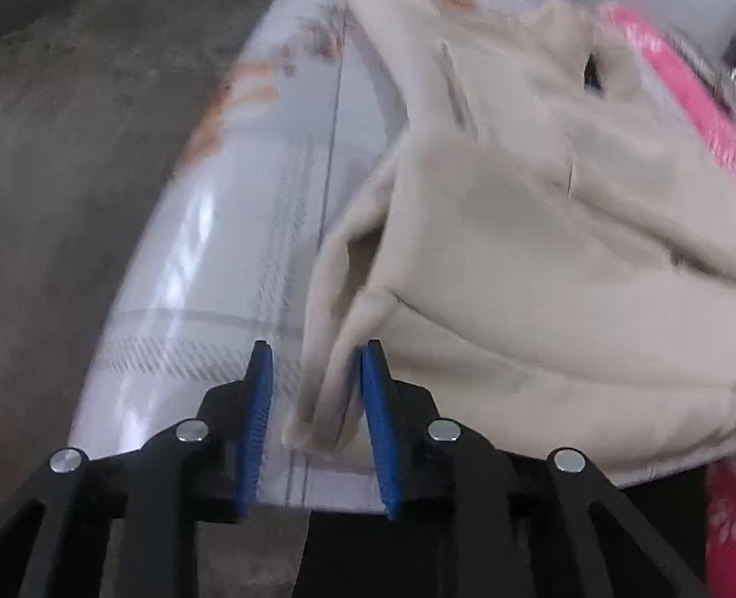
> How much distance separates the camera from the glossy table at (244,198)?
It's roughly 17.2 centimeters from the lens.
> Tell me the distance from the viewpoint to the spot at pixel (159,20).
Close to 89.1 centimeters.
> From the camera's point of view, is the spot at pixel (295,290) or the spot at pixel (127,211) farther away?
the spot at pixel (127,211)
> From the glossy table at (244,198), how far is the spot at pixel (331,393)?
Best guess: 9.5 centimeters.
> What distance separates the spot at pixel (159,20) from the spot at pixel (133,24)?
Estimated: 7.9 centimeters.
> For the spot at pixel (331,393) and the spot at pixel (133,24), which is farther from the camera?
the spot at pixel (133,24)
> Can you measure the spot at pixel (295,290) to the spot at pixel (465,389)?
That's roughly 7.5 centimeters.
